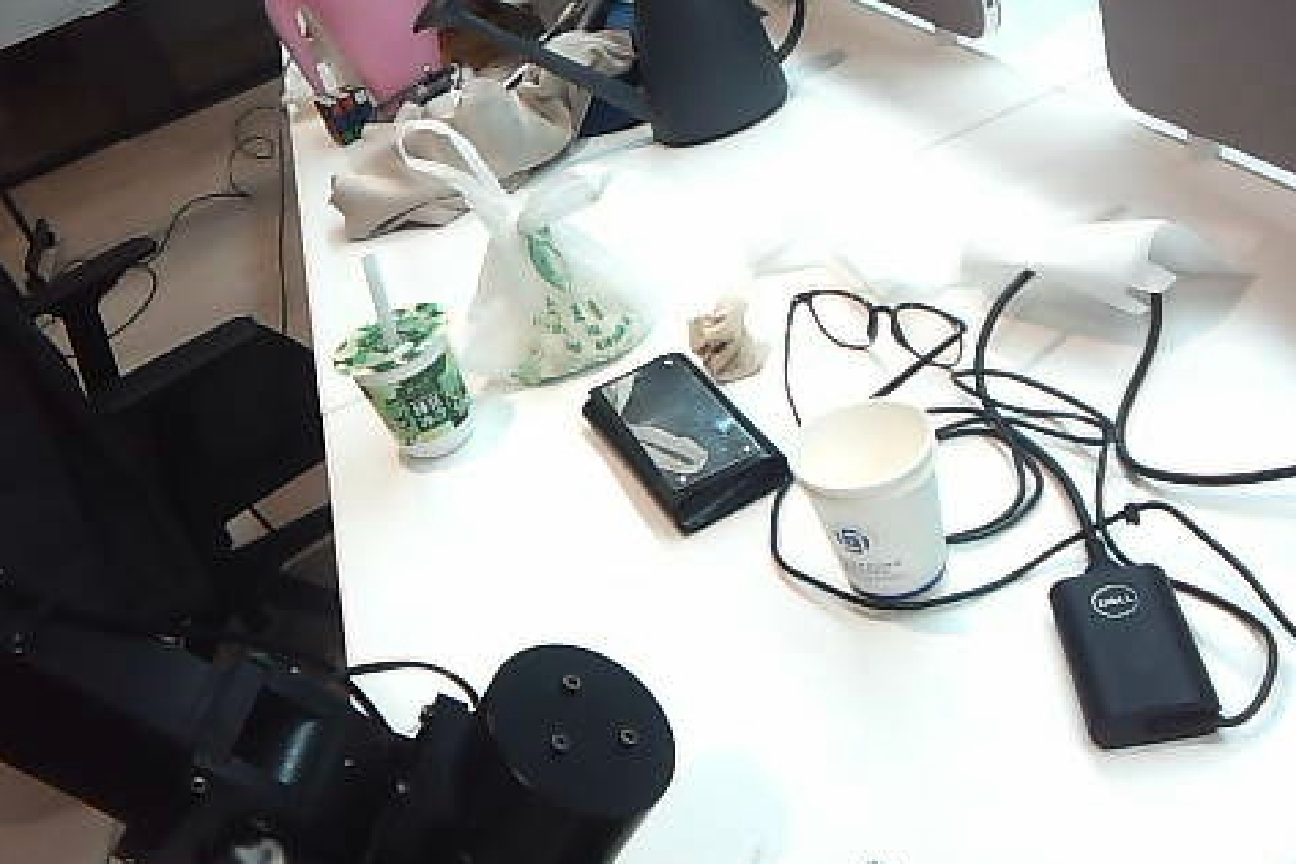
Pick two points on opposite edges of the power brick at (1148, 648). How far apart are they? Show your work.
True size ≈ 5.4 cm
Edge pixels: (1071, 674), (1191, 635)
Size in the image = √((1191 - 1071)² + (674 - 635)²) = 126 px
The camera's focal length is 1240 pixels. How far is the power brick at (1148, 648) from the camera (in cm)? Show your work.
Distance = focal length × true size / size in the image = 1240 × 5.4 / 126 = 53.1 cm
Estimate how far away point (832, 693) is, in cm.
62.5
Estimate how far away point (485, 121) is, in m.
1.35
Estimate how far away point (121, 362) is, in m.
3.35
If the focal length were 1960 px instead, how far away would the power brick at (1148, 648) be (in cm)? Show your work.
Distance = focal length × true size / size in the image = 1960 × 5.4 / 126 = 84.0 cm
